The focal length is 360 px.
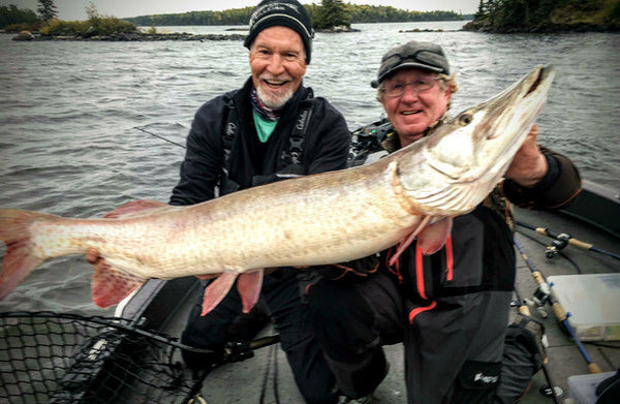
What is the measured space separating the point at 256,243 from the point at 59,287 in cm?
388

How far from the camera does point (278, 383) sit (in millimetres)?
2432

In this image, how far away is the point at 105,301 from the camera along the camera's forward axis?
2.05 metres

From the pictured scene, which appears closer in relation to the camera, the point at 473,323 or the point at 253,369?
the point at 473,323

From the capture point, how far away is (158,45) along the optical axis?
1585 inches

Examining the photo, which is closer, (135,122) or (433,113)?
(433,113)

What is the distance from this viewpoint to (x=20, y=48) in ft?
107

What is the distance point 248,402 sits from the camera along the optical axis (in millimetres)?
2303

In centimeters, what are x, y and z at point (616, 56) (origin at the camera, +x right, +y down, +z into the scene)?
(1975, -939, 2345)

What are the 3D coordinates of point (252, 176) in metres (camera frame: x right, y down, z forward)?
(-0.41, -0.19, 2.61)

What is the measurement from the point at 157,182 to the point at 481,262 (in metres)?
6.60

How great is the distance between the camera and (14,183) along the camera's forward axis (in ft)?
22.0

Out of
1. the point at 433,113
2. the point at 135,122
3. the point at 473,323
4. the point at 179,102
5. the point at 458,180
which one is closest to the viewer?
the point at 458,180

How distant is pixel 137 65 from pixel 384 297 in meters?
24.2

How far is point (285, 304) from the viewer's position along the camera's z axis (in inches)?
99.8

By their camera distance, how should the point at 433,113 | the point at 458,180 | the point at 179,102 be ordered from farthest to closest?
the point at 179,102 → the point at 433,113 → the point at 458,180

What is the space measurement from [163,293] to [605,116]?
14212 millimetres

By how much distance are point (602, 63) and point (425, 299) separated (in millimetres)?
26718

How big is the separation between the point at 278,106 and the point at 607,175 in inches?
311

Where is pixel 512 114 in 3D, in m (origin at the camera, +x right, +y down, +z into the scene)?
(0.77, -0.33, 1.39)

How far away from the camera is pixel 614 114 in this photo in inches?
465

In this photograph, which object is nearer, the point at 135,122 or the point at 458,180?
the point at 458,180

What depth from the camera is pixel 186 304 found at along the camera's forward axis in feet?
10.6
